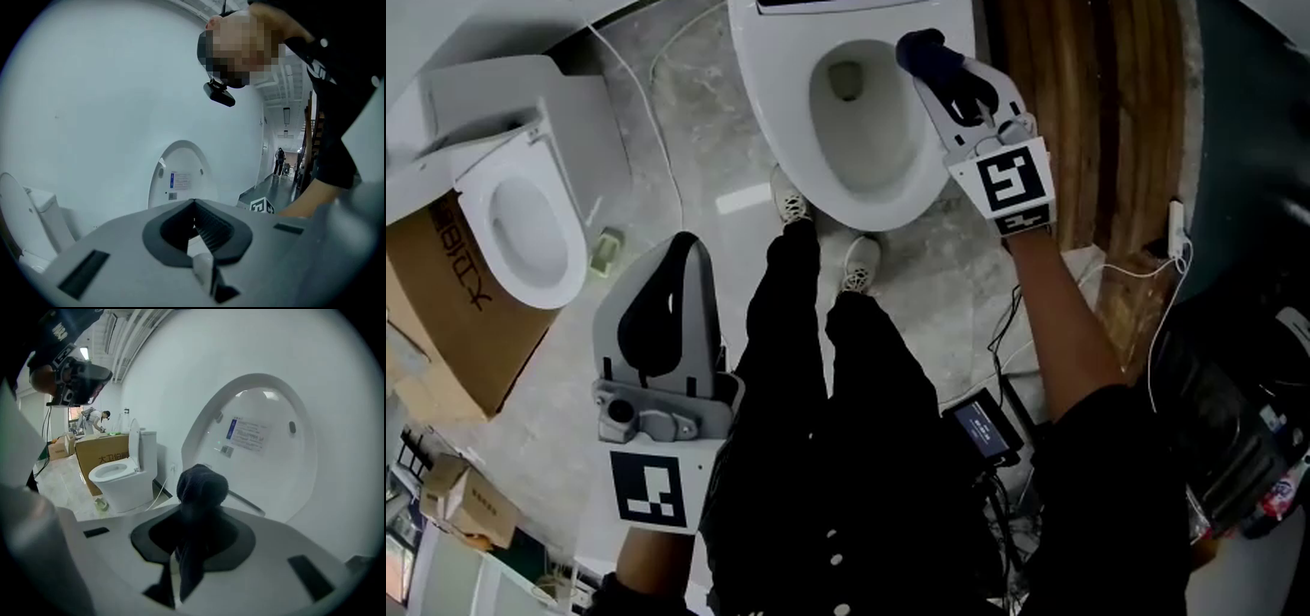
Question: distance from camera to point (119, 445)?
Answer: 845 mm

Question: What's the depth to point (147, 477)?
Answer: 769 mm

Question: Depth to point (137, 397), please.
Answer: 1077 mm

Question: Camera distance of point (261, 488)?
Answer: 220 mm

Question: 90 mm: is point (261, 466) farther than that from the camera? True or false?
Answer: True

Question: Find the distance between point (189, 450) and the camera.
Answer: 359 mm

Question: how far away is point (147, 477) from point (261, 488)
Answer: 816 mm

